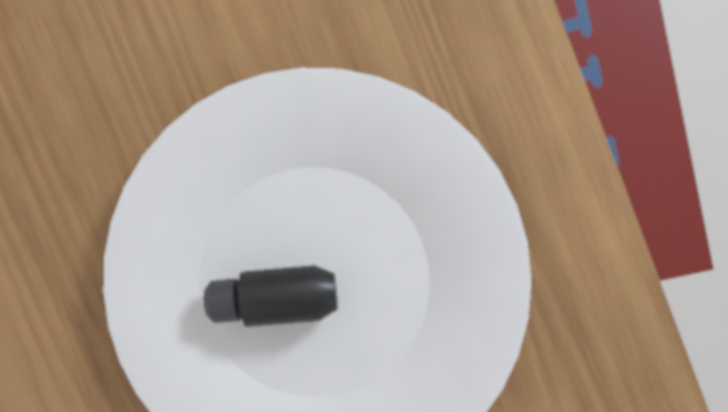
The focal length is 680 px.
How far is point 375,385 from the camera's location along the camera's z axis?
10.02 inches

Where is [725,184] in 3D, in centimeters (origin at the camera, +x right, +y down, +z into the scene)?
(12.7, -0.6, 26.1)

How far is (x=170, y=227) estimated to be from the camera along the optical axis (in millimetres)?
250

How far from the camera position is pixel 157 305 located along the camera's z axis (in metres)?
0.249

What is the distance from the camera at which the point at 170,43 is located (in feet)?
0.858

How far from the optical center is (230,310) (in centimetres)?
23.8

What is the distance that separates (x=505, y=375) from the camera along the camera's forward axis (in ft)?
0.805

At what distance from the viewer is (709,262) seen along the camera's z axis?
0.855ft

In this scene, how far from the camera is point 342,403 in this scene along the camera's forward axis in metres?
0.254

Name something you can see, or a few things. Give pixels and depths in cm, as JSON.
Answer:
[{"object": "plug", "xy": [272, 297], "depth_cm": 23.5}, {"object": "plate", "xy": [347, 215], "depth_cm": 25.6}]
